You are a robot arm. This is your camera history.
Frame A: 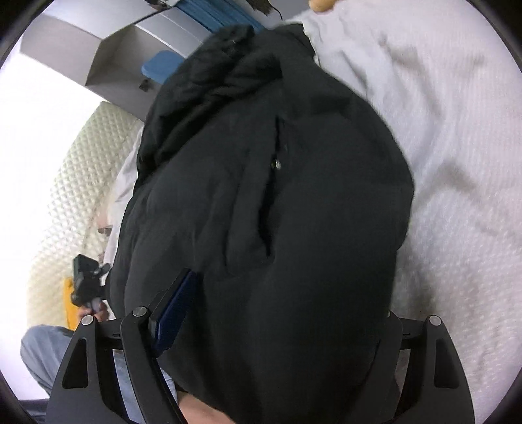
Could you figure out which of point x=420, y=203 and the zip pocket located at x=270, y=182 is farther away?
zip pocket located at x=270, y=182

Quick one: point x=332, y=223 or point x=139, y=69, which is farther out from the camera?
point x=139, y=69

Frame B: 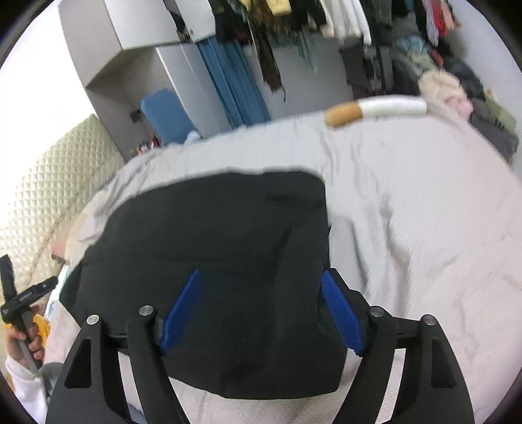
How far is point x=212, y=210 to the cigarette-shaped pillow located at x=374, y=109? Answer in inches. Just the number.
26

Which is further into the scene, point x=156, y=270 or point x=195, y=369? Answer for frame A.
point x=156, y=270

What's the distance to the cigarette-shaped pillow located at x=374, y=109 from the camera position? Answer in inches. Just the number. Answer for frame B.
21

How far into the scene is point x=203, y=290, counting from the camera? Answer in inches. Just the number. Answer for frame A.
4

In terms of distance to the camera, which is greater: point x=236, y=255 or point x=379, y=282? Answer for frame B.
point x=379, y=282

